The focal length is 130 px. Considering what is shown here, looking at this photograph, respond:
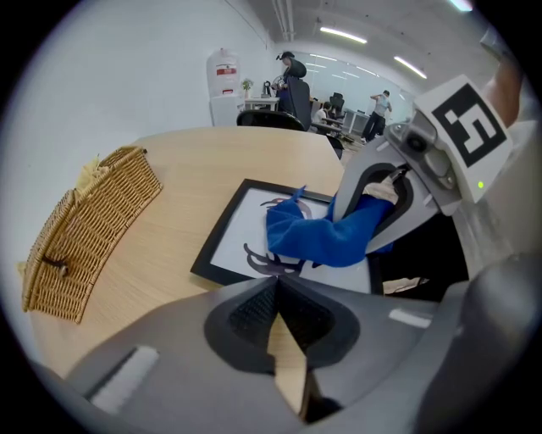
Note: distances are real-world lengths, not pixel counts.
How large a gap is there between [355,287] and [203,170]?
12.30 inches

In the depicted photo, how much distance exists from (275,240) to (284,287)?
50 mm

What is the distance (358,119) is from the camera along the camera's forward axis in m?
2.517

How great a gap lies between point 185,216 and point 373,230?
0.778 feet

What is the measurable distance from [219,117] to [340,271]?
153.9 cm

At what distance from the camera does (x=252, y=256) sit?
13.2 cm

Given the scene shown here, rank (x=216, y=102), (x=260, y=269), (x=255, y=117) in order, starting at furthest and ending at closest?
(x=216, y=102)
(x=255, y=117)
(x=260, y=269)

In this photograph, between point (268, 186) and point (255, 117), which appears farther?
point (255, 117)

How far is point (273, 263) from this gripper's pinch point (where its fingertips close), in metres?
0.021

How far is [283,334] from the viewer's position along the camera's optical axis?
9.2 centimetres

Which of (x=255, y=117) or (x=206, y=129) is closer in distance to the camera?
(x=206, y=129)

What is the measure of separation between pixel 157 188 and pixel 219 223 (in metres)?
0.163

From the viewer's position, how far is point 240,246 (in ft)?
0.451

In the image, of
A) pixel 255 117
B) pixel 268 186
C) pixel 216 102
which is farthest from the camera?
pixel 216 102

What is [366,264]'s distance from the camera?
5.12 inches

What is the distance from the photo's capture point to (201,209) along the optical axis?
0.174 m

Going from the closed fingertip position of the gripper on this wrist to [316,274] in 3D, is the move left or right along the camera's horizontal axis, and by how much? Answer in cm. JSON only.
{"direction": "right", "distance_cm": 3.7}

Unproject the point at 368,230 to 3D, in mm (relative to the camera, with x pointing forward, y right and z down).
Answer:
(105, 91, 13)

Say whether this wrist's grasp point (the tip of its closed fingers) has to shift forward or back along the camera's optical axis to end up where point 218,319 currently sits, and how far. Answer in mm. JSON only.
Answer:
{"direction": "back", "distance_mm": 65}

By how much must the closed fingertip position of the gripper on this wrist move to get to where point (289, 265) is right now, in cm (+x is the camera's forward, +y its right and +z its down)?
(1.8, 0.9, -0.1)

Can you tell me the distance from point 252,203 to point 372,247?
0.514ft

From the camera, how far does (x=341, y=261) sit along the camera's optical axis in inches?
4.16

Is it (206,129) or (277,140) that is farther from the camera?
(206,129)

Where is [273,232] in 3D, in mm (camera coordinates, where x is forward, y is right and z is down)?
(142, 1, 18)

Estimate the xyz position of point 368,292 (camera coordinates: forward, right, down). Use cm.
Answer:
(10.9, 10.5, 8.4)

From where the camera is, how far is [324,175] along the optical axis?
247 mm

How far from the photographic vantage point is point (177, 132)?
0.415 metres
